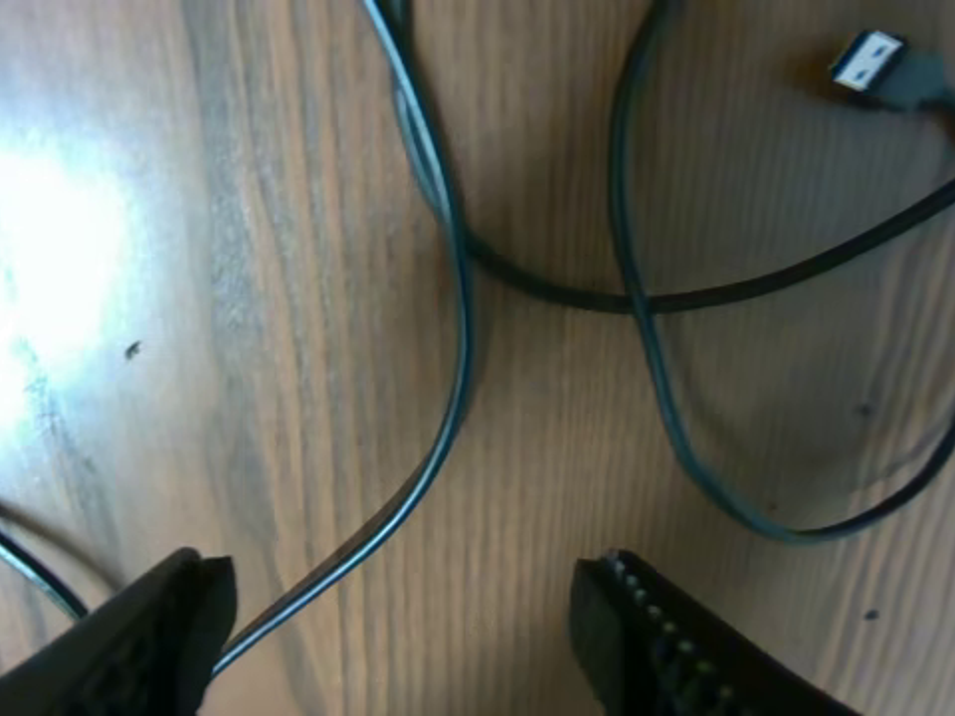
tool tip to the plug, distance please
17.9cm.

